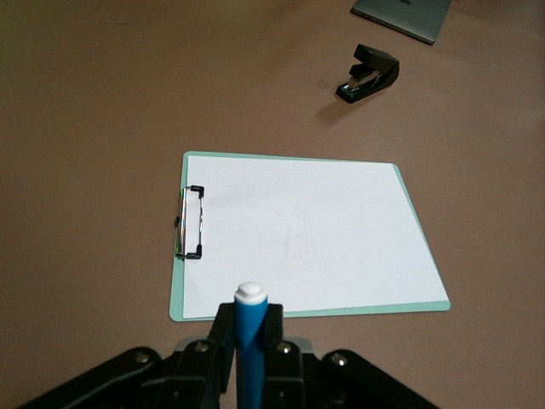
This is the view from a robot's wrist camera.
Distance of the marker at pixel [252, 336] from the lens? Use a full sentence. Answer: Seen from the camera, the marker at pixel [252, 336] lies at a depth of 15.0 cm.
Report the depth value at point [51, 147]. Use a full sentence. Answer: Point [51, 147] sits 40.2 cm from the camera.
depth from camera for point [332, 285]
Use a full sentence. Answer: Relative to the camera, point [332, 285] sits at a depth of 36.3 cm.
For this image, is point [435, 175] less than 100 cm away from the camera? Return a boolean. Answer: True
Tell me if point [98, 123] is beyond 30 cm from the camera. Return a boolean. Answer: True
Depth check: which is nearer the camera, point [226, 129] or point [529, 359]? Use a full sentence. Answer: Point [226, 129] and point [529, 359] differ in depth, and the closer of them is point [529, 359].
